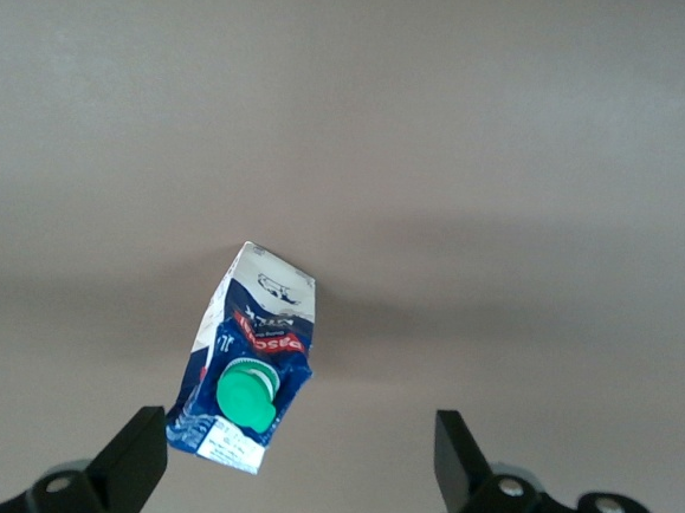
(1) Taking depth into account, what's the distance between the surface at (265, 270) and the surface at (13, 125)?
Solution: About 25.0 centimetres
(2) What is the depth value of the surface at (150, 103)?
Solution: About 38.7 centimetres
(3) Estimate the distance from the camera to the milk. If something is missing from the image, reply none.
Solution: About 24.9 centimetres
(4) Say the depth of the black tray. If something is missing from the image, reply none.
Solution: none
